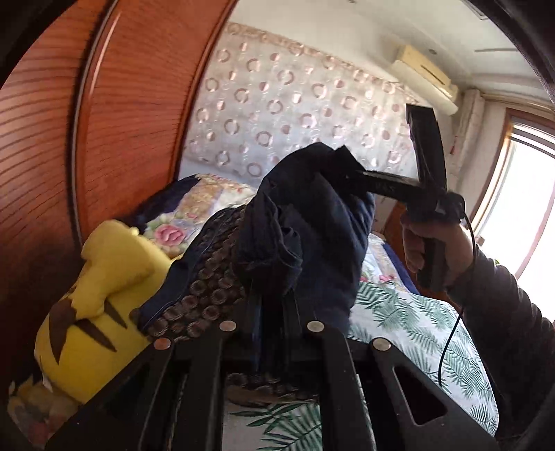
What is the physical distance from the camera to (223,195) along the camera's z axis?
1025 mm

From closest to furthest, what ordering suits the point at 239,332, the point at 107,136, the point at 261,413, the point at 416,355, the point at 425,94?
the point at 239,332 → the point at 261,413 → the point at 416,355 → the point at 107,136 → the point at 425,94

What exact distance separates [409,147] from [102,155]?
7.666 feet

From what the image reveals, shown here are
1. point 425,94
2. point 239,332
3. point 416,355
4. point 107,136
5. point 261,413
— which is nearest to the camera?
point 239,332

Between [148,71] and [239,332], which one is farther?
[148,71]

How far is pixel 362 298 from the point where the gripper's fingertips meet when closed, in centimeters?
26.9

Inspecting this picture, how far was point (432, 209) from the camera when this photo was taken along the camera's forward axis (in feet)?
0.578

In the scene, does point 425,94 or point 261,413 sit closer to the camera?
point 261,413

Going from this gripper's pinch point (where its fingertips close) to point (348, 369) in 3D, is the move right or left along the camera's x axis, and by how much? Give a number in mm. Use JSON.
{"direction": "right", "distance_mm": 24}

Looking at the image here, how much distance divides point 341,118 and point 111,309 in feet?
6.628

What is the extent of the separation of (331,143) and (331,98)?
17.07 inches

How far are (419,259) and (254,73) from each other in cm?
195.7

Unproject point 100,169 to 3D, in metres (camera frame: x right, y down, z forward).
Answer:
(-0.509, -0.191, 0.462)

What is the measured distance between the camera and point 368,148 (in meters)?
1.758

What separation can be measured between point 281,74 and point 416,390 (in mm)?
2044

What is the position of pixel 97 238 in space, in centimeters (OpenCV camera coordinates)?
(-28.0, 0.8, 25.8)

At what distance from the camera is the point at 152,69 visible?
46.4 cm

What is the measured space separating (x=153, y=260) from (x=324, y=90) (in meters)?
1.902

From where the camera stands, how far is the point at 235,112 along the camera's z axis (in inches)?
66.10

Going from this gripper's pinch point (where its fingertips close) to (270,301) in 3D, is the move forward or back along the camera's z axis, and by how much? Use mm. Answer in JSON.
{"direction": "back", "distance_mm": 26}

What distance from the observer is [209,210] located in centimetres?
83.5

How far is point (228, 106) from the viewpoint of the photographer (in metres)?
1.651

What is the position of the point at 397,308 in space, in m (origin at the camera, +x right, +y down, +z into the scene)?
(0.237, 0.142, 0.339)

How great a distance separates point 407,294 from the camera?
39.5cm

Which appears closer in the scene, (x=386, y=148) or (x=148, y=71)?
(x=148, y=71)

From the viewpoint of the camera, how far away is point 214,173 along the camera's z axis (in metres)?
1.949

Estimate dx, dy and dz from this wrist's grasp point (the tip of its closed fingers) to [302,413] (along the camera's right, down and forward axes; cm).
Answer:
(2.9, 13.7, 2.0)
